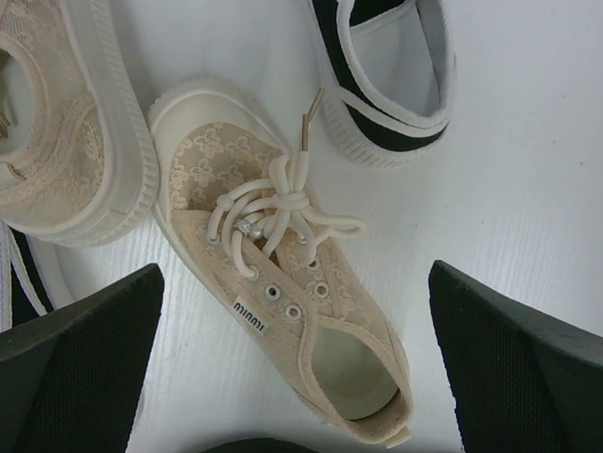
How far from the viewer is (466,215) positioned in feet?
1.098

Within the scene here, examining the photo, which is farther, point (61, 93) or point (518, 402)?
point (61, 93)

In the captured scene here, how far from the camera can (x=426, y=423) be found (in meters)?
0.347

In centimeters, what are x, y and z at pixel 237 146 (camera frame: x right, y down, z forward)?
(-3.8, -4.7, 26.2)

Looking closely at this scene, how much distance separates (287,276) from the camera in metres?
0.250

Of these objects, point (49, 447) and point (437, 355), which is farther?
point (437, 355)

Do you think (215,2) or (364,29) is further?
(215,2)

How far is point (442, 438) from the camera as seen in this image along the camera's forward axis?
1.148 ft

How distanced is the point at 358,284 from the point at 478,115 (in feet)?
0.527

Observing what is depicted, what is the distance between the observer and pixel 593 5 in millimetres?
331

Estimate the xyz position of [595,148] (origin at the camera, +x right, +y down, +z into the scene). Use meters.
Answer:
(0.226, -0.059, 0.344)

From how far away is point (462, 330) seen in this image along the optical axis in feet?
0.390

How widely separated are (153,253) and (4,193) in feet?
0.427

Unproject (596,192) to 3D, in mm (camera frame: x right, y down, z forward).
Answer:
(228, -26, 347)

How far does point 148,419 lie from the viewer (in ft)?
1.037

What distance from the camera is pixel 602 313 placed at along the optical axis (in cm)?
35.9

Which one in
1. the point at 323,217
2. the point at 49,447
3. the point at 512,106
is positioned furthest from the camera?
the point at 512,106

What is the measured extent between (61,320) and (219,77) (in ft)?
0.775

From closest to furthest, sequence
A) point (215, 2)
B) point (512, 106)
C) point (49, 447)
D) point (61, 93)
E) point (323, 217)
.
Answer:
point (49, 447)
point (61, 93)
point (323, 217)
point (215, 2)
point (512, 106)

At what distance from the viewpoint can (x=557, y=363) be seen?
75 mm

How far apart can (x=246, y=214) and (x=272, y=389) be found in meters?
0.144

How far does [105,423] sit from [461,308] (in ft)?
0.303

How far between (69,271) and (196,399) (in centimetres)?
12.4
